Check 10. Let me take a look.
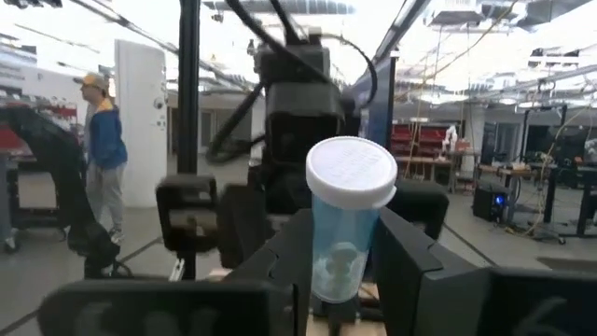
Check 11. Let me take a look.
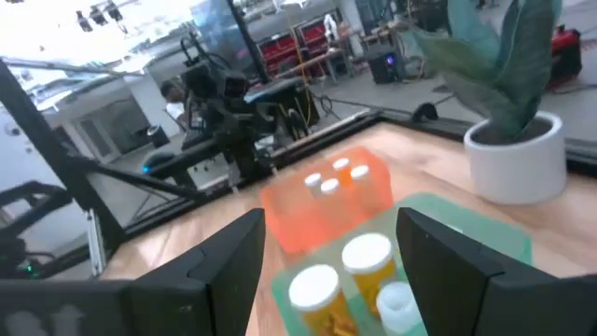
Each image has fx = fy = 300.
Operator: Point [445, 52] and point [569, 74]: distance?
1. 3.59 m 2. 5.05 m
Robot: 1
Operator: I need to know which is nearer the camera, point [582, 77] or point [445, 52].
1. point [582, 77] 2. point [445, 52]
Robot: 2
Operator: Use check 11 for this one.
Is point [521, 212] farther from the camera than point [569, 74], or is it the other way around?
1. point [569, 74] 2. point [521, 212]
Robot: 1
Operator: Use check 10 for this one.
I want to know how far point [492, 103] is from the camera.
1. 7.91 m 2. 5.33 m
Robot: 2
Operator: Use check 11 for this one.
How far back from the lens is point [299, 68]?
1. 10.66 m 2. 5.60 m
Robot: 2
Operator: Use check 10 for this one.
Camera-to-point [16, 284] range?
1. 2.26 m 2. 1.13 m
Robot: 1
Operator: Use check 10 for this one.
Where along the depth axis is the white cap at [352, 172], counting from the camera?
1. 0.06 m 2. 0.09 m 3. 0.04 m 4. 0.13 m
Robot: 2
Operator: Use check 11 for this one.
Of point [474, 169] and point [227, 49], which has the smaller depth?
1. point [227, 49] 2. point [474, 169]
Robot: 2
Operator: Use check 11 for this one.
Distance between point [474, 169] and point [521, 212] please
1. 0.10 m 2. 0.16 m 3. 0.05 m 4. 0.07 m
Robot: 4
